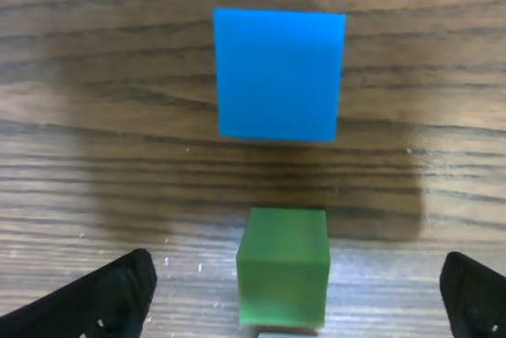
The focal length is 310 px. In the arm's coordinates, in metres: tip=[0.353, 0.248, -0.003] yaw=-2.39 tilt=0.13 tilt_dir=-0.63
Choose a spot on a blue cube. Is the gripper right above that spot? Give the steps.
Blue cube: pixel (279, 47)
Spot straight below the gripper: (296, 266)
Error right in the image ≈ -0.004 m
Error up in the image ≈ 0.066 m
Image right, in the arm's axes = (cos(yaw), sin(yaw)) = (cos(-2.39), sin(-2.39)) = (-0.731, -0.683)
Image up, in the arm's axes = (-sin(yaw), cos(yaw)) = (0.683, -0.731)
Move = error right × image right + error up × image up = -0.004 × (-0.731, -0.683) + 0.066 × (0.683, -0.731) = (0.048, -0.046) m
Target = tip + move = (0.353, 0.248) + (0.048, -0.046) = (0.401, 0.202) m
Length of the move = √(0.048² + (-0.046)²) = 0.066 m
Lined up (within 0.02 m)? 0.066 ≥ 0.02, so no
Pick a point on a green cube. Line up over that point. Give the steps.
Green cube: pixel (283, 254)
Spot straight below the gripper: (296, 266)
Error right in the image ≈ -0.004 m
Error up in the image ≈ 0.012 m
Image right, in the arm's axes = (cos(yaw), sin(yaw)) = (cos(-2.39), sin(-2.39)) = (-0.731, -0.683)
Image up, in the arm's axes = (-sin(yaw), cos(yaw)) = (0.683, -0.731)
Move = error right × image right + error up × image up = -0.004 × (-0.731, -0.683) + 0.012 × (0.683, -0.731) = (0.011, -0.006) m
Target = tip + move = (0.353, 0.248) + (0.011, -0.006) = (0.364, 0.242) m
Length of the move = √(0.011² + (-0.006)²) = 0.013 m
Lined up before moving (within 0.02 m)? 0.013 < 0.02, so yes
